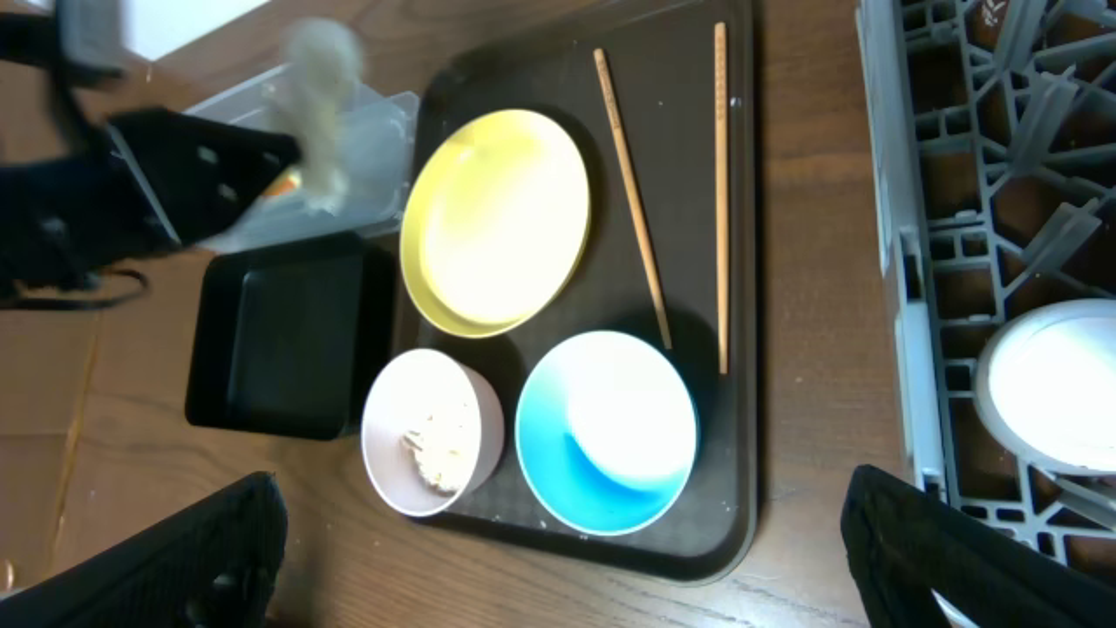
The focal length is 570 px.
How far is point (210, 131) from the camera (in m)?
0.298
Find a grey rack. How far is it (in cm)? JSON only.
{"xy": [989, 70], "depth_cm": 28.6}
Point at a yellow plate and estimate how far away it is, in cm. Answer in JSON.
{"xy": [497, 206], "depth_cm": 46.1}
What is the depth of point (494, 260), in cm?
45.4
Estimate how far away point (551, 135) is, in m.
0.428
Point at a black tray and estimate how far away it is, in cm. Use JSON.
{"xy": [529, 72], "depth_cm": 46.9}
